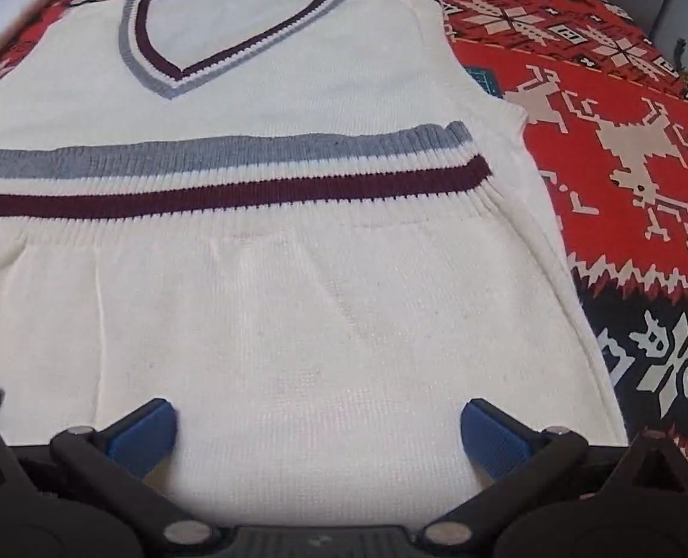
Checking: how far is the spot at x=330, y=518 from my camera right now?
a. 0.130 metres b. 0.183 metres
a
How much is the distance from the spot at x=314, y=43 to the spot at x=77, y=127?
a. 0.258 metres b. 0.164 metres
b
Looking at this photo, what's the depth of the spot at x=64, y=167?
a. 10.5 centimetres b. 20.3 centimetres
b
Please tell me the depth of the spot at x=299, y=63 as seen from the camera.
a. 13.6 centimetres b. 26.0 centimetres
b
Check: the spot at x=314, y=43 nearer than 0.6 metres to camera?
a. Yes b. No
a
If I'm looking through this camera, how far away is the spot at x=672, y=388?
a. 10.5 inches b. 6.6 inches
b
